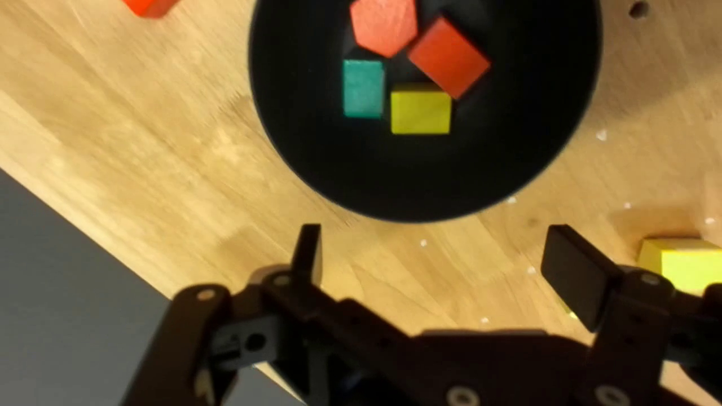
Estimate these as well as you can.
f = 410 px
(1) Checking: how far is the plain red block at column 449, row 57 from the spot at pixel column 58, row 385? In centimetres, please.
Solution: 74.7 cm
(2) What distance is the many-sided red block at column 384, row 25 from the camera at? In centimetres, please.
Solution: 22.6 cm
(3) Distance of the round black bowl at column 417, row 175 from the lens? In centimetres, please.
Solution: 27.7 cm
(4) What's the as-the-crow-flies distance from the many-sided red block at column 384, row 25 to the round black bowl at column 417, row 175? In centimetres, please.
Solution: 9.7 cm
(5) Can you estimate how far the spot at pixel column 584, row 276 is from the spot at pixel column 56, row 37? In centimetres, please.
Solution: 34.8 cm
